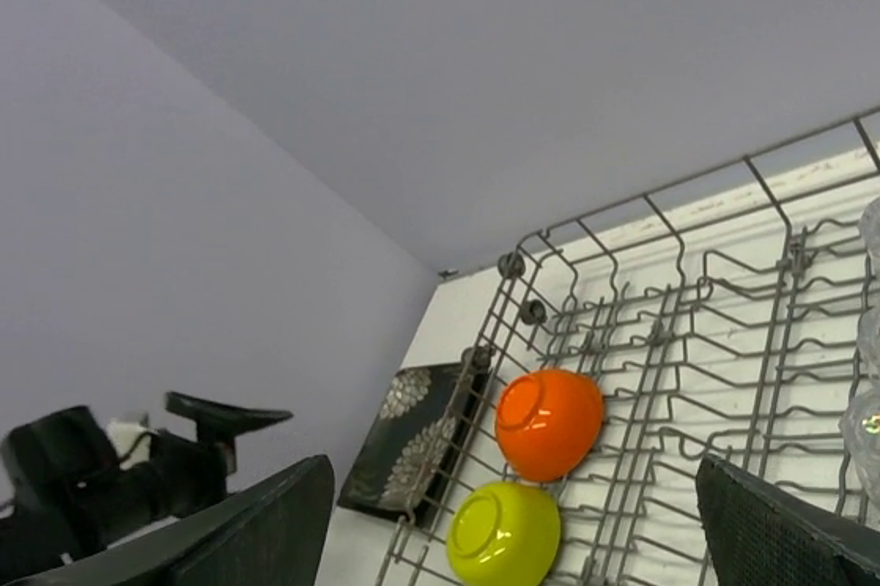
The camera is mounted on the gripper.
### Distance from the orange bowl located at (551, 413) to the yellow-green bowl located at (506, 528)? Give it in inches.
4.3 inches

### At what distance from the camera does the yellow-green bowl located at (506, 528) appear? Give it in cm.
51.4 centimetres

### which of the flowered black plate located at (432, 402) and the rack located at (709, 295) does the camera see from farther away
the flowered black plate

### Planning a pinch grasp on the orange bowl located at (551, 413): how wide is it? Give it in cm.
9.6 centimetres

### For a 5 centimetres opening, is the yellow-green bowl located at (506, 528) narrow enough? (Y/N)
N

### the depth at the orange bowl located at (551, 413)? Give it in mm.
555 millimetres

